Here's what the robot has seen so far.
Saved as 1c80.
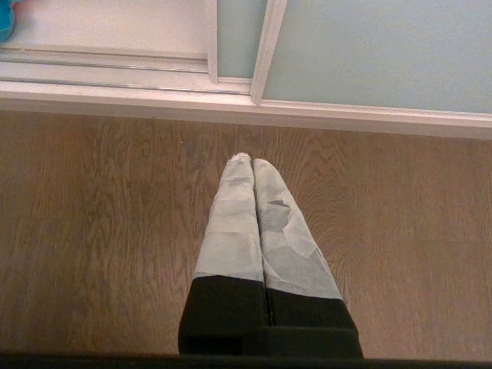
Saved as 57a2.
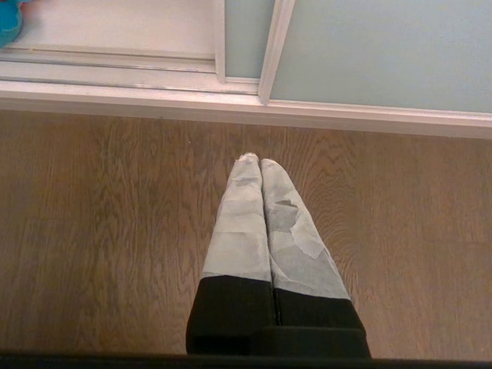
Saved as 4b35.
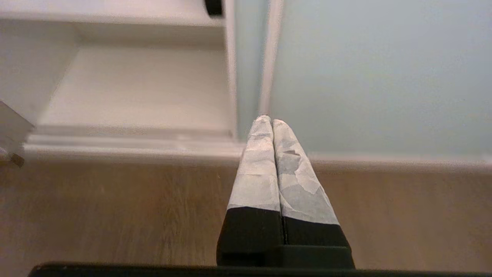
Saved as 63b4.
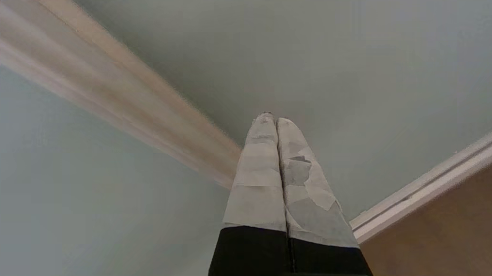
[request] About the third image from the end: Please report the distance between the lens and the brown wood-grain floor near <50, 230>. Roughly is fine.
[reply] about 62 centimetres
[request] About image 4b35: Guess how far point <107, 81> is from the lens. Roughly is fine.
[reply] about 104 centimetres
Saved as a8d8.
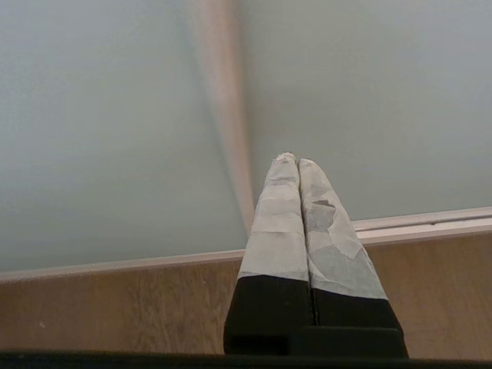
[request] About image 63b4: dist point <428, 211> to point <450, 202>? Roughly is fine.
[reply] about 6 centimetres
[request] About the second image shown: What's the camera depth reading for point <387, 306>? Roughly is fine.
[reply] about 66 centimetres
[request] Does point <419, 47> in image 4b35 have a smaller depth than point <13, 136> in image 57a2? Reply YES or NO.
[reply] YES
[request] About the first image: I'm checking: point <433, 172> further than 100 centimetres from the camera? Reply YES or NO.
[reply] NO
